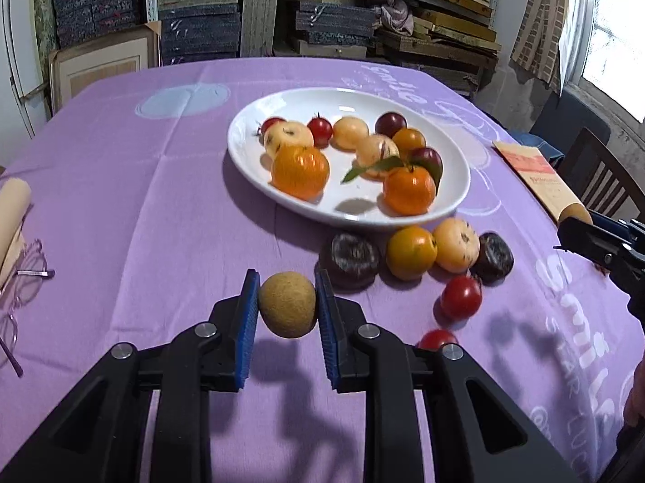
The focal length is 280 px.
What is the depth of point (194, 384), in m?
0.056
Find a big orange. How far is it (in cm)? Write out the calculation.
Location: (300, 169)
Edge pixels: (273, 159), (327, 181)
Span in pixels = sqrt((327 - 273)**2 + (181 - 159)**2) = 58 px
Physical span ~ 4.5 cm
Distance = focal length * physical span / span in pixels = 280 * 4.5 / 58 = 21.7 cm
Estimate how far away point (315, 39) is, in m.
1.177
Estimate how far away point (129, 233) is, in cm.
21.1
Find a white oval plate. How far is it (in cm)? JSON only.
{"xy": [295, 103], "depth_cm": 35.0}
